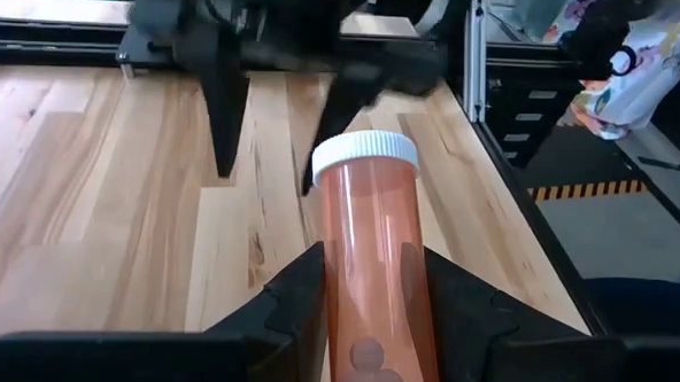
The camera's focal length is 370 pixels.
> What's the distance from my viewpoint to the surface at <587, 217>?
160.1 cm
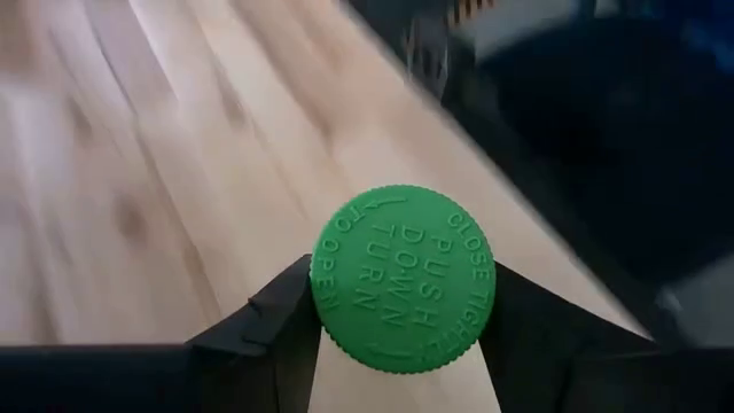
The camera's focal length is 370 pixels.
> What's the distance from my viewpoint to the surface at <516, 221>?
25.4 cm
